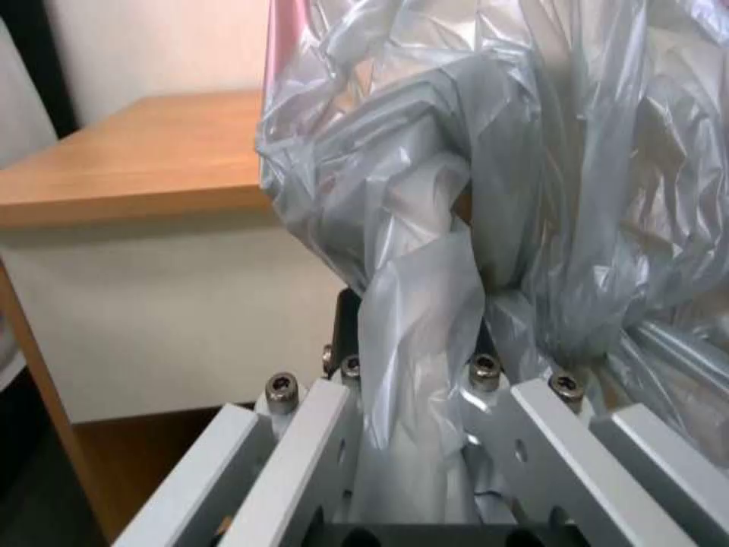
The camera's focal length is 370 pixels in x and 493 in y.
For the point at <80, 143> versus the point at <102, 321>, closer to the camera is the point at <102, 321>.
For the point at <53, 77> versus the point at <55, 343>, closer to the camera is the point at <55, 343>.
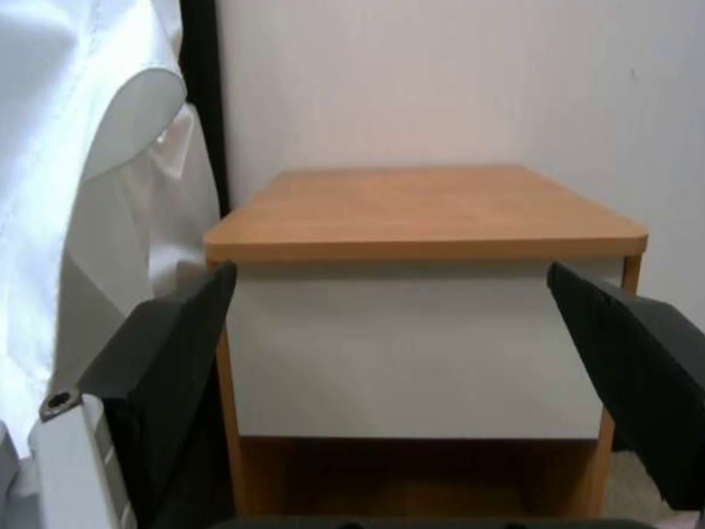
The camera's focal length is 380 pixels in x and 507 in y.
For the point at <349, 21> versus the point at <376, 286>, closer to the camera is the point at <376, 286>.
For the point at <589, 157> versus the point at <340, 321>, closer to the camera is the point at <340, 321>.
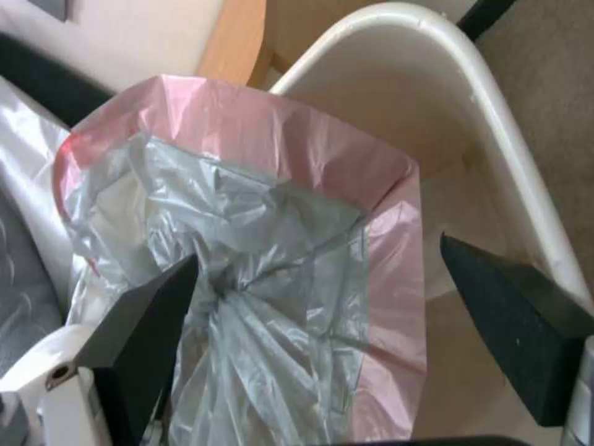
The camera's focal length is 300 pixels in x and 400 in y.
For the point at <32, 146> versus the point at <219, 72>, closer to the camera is the point at <219, 72>.
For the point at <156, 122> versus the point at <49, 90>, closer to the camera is the point at <156, 122>.
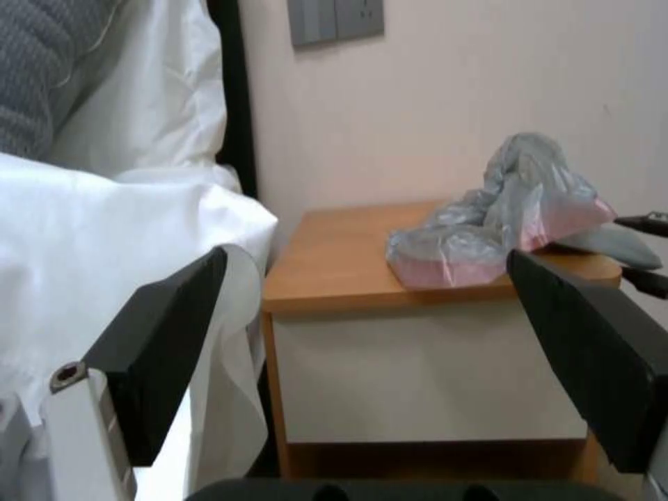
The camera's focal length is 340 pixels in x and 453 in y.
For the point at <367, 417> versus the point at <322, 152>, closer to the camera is the point at <367, 417>.
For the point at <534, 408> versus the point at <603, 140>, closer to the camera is the point at <534, 408>.
